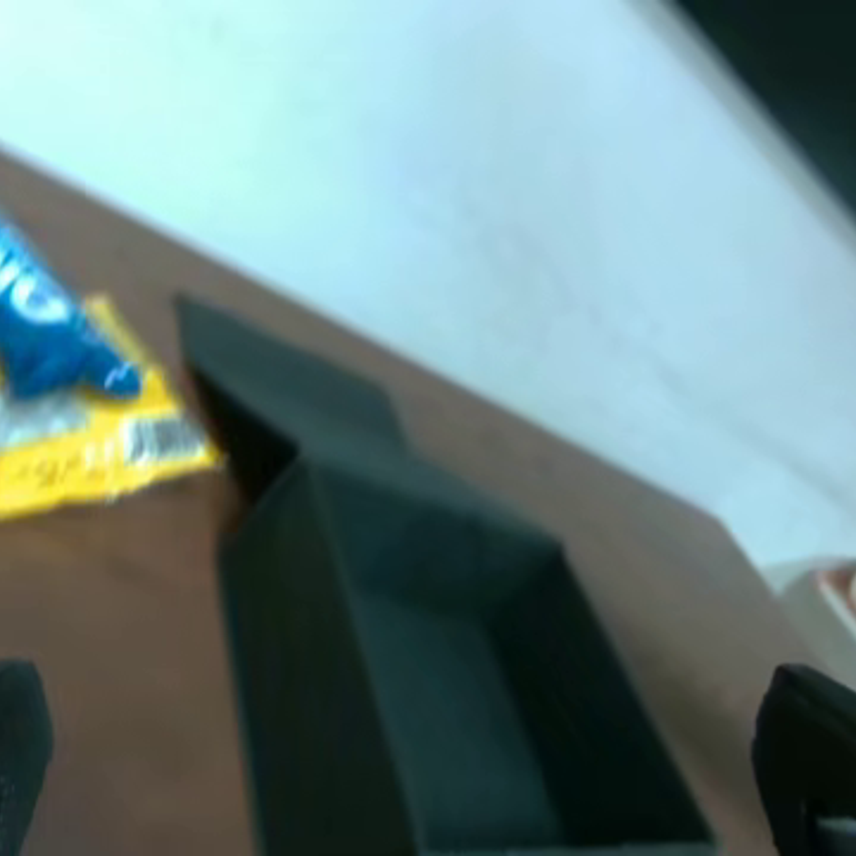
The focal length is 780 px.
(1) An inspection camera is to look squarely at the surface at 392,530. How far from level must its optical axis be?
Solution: ~2 deg
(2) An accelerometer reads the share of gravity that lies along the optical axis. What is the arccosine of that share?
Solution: ~67 deg
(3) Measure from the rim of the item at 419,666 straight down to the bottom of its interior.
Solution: ~3.1in
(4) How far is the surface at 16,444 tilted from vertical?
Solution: ~63 deg
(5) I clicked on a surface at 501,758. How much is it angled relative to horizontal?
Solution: ~1 deg
